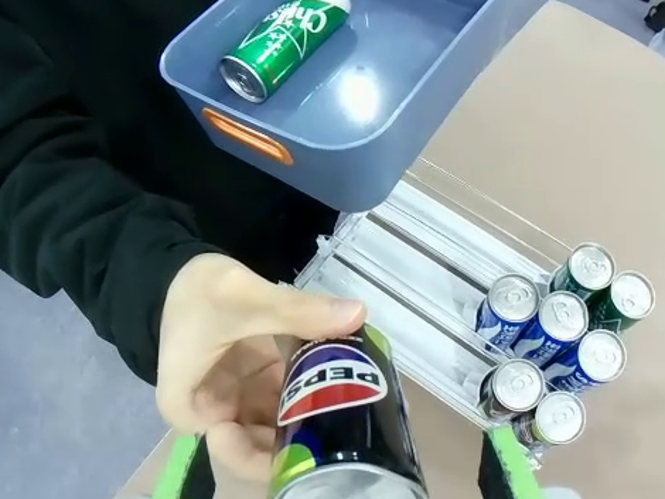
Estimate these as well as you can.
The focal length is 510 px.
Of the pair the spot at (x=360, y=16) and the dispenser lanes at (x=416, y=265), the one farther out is the dispenser lanes at (x=416, y=265).
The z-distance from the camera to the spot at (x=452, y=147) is 71.9 cm.
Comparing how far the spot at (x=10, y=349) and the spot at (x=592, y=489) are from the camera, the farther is the spot at (x=10, y=349).
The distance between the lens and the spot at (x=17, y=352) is 166.0 cm.
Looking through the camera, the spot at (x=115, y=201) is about 32.5 cm away.
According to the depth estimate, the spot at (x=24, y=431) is 152.4 cm from the camera.
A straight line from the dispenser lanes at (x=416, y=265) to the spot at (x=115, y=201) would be 41.5 cm long.
